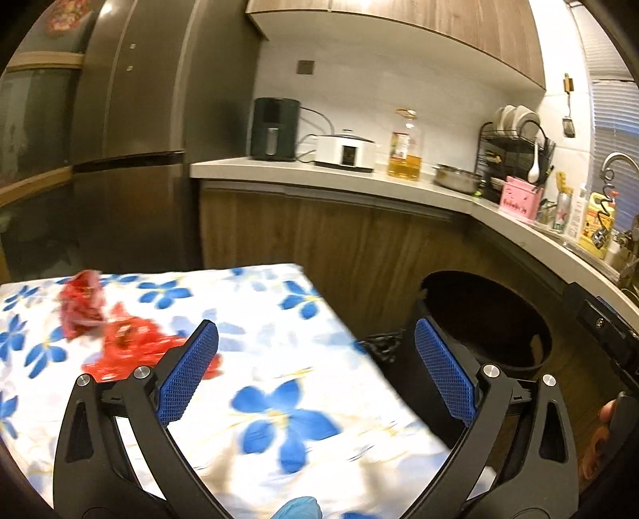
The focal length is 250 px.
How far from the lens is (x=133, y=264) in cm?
77.8

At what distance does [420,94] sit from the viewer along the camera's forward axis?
1.032 m

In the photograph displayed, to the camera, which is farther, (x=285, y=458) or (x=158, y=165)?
(x=158, y=165)

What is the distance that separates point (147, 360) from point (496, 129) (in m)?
1.494

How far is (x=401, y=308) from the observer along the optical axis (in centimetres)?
90.8

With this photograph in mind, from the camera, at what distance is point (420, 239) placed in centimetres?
78.7

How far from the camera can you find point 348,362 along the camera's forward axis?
27.2cm

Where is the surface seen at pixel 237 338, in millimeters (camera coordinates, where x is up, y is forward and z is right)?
(-106, 280, -99)

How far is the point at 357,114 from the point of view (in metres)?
1.117

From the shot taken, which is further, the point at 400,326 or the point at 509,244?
the point at 400,326

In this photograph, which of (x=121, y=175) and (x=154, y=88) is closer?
(x=154, y=88)

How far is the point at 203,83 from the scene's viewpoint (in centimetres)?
63.5

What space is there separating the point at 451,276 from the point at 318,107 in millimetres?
1128

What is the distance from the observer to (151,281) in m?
0.352

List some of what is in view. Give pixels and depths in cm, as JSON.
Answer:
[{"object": "pale L-shaped counter", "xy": [320, 176], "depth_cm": 72.1}, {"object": "black air fryer", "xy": [276, 128], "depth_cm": 94.4}, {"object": "white cooker", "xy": [346, 150], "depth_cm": 90.2}, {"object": "tall dark refrigerator", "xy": [132, 132], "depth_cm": 56.5}, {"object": "tabletop", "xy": [256, 319], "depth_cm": 32.6}, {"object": "oil bottle", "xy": [404, 146], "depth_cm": 95.8}]

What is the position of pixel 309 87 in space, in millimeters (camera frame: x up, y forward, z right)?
(885, 1073, -40)

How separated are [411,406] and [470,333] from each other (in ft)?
0.661

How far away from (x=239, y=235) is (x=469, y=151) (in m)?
1.313
